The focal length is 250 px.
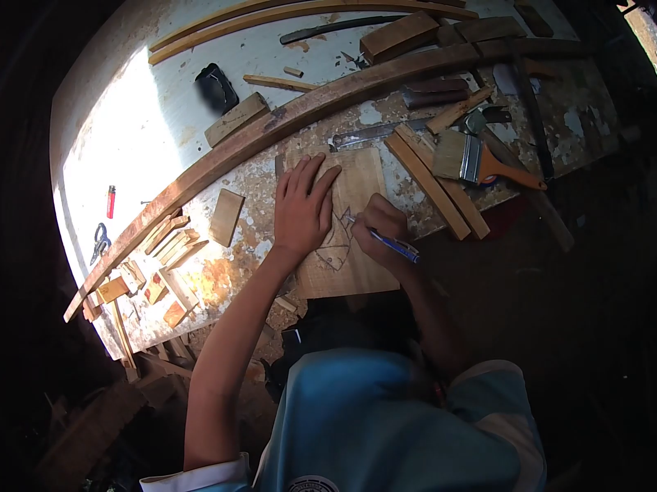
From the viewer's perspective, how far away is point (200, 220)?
0.438 meters

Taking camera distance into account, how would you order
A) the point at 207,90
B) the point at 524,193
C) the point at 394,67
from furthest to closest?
the point at 207,90 > the point at 524,193 > the point at 394,67

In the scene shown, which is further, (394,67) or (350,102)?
(350,102)

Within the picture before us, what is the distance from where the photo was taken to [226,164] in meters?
0.370

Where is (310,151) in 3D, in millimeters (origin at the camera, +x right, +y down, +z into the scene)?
(-28, -141, 359)

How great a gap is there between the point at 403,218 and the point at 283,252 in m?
0.166

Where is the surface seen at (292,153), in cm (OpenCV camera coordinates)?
(-5.7, -14.1, 36.5)

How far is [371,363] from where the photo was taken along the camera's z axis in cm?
33.5

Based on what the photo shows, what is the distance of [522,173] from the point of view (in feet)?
0.937

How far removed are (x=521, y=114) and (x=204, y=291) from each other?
0.702m

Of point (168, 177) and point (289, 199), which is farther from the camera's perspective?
point (168, 177)

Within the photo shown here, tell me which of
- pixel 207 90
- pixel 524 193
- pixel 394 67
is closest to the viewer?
pixel 394 67

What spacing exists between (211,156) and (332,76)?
0.235 m

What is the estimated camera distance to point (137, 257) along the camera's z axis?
0.497 meters

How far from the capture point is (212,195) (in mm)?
422

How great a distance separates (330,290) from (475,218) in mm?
257

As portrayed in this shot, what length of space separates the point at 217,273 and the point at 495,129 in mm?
572

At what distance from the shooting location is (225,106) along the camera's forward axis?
381mm

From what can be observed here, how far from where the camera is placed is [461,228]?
35.0 cm

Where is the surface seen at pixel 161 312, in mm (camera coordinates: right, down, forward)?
(-420, 158, 512)

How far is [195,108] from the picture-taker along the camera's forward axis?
0.394 m

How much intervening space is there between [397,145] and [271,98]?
23.2 cm

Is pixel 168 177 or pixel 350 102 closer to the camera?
pixel 350 102
